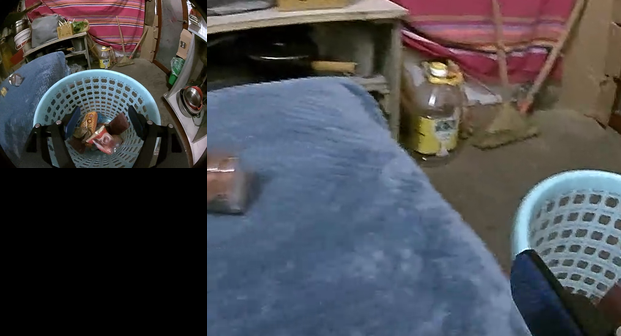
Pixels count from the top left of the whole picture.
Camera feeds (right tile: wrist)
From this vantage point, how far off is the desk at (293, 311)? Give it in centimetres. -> The desk at (293, 311) sits about 23 centimetres away.
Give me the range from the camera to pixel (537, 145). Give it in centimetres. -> Depth: 145 centimetres.
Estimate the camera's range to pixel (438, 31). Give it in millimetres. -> The depth is 1330 millimetres.
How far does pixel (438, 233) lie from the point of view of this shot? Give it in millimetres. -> Its depth is about 300 millimetres.
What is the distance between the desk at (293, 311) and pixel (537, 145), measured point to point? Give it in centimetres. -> ~136 centimetres
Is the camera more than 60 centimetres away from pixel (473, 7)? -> Yes.
